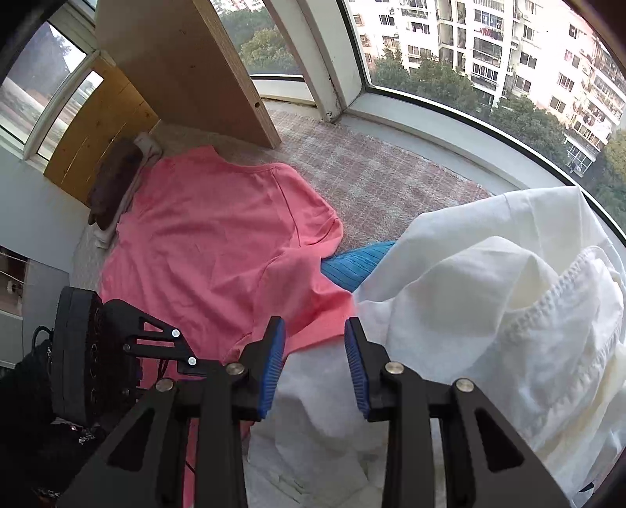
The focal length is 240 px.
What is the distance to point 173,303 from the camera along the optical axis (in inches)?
11.19

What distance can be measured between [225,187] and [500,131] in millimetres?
362

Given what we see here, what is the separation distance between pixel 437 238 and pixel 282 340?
106 millimetres

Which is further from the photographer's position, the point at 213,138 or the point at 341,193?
the point at 213,138

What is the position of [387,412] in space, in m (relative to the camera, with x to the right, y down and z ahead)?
(0.024, 0.049, 0.064)

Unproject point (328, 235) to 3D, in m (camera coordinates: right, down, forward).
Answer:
(0.014, -0.025, 0.238)

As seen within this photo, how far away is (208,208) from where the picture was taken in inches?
12.31

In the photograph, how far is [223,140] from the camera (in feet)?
1.165

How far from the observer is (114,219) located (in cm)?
40.3

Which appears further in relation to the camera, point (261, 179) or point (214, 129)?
point (214, 129)

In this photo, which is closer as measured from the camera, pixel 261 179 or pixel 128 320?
pixel 128 320

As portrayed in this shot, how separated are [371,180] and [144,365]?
0.409 metres

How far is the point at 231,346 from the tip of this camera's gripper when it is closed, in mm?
150

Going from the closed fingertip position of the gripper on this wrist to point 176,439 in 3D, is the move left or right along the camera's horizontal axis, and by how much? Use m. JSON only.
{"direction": "left", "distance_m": 0.043}

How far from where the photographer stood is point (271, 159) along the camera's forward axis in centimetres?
29.9

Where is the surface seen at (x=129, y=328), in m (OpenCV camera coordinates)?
(-0.152, 0.056, 0.150)

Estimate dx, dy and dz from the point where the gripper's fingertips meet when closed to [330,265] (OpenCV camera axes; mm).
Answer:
(11, -33, 53)

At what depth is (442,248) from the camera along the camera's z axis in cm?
13.1

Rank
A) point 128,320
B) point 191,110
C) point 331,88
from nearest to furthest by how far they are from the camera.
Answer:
point 128,320 → point 331,88 → point 191,110

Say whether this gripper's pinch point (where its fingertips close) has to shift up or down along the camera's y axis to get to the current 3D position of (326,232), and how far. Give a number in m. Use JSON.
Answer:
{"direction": "up", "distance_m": 0.065}

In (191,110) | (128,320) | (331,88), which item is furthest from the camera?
(191,110)

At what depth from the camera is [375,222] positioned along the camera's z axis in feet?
0.741

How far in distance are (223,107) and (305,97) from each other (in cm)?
12.2

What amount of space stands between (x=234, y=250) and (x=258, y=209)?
0.057 m

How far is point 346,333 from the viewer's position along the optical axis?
11.4cm

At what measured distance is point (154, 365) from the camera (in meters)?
0.271

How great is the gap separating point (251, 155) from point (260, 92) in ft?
0.493
